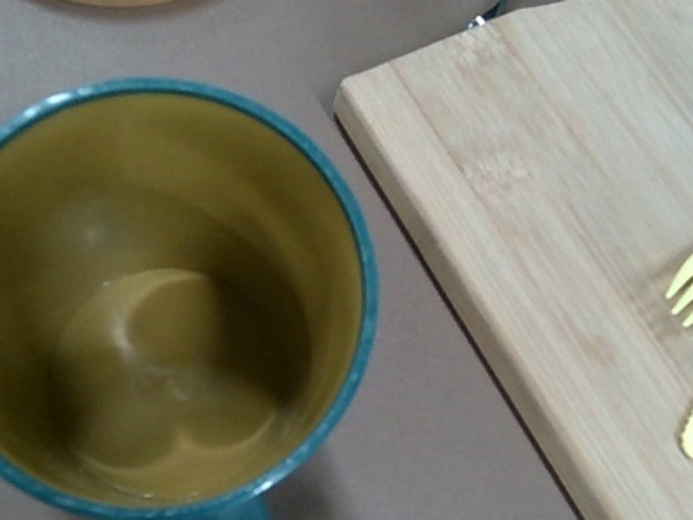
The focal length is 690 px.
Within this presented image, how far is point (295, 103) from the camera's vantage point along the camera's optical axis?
0.831ft

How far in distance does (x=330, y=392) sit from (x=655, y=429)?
0.444ft

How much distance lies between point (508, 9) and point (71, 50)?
0.170 m

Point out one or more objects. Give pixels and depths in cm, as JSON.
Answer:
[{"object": "cup", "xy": [149, 298], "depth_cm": 20.7}]

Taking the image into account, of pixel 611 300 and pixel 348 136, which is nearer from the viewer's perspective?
pixel 611 300

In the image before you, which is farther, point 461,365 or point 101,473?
point 461,365

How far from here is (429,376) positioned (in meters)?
0.224

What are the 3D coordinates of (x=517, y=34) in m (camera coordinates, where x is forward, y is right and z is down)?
(0.265, 0.061, -0.082)

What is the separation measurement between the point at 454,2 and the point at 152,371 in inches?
7.40

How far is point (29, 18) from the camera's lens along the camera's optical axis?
0.244 metres

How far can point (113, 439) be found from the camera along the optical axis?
0.633 feet

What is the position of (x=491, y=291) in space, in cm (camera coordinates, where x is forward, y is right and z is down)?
(22.4, 4.6, 1.1)

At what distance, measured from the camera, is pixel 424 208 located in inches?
9.06

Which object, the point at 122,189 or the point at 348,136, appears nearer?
the point at 122,189

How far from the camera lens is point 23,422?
155mm

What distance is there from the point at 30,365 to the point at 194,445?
0.053 m

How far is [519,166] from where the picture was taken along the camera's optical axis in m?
0.243

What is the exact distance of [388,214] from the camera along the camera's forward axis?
245mm
